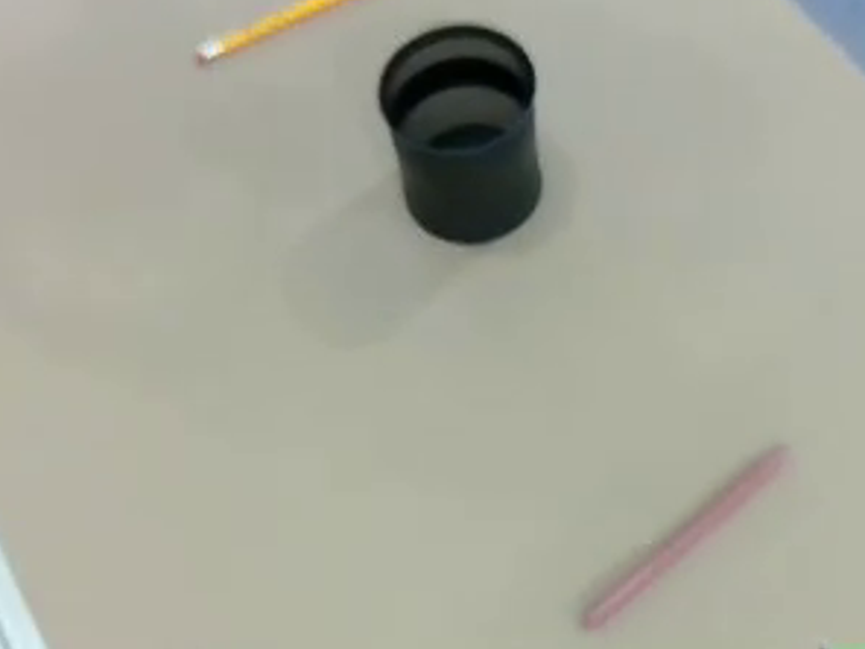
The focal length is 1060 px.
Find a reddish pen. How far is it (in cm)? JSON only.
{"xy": [767, 466], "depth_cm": 54.9}
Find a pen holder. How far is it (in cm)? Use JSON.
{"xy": [463, 80], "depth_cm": 57.7}
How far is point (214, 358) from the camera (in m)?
0.59
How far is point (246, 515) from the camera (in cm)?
55.9
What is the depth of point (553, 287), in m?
0.60
